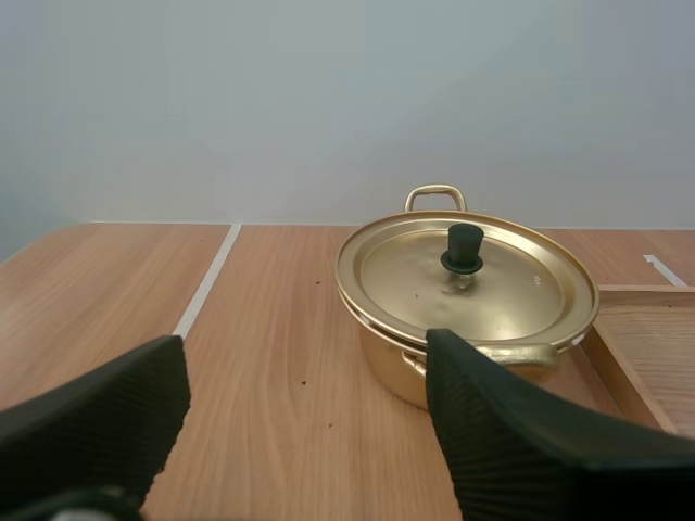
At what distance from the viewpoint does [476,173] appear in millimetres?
464

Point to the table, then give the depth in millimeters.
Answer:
(273, 327), 348 millimeters

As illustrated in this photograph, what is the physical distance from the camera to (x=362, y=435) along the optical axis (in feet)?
0.853

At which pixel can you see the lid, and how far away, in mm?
(467, 287), 266 mm

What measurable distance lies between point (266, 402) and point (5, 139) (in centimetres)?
43.6

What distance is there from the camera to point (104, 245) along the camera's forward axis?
1.523 feet

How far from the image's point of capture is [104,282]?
40.2cm

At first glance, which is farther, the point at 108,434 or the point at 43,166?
the point at 43,166

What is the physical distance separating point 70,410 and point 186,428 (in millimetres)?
213

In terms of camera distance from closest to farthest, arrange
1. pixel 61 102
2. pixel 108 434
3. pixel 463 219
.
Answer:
pixel 108 434 → pixel 463 219 → pixel 61 102

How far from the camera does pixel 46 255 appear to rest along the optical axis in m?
0.444

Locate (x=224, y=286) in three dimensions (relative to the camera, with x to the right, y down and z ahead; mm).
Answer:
(-124, 25, 400)

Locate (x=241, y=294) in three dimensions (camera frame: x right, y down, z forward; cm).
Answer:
(-10.4, 3.3, 38.7)

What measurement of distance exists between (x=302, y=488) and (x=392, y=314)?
0.356 ft

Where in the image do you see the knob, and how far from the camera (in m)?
(464, 248), 0.271 m

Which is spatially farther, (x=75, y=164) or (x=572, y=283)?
(x=75, y=164)

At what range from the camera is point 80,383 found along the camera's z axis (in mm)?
84

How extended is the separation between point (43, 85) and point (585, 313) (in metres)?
0.533

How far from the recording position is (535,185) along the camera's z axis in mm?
469

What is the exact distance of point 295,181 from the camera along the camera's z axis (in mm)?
477
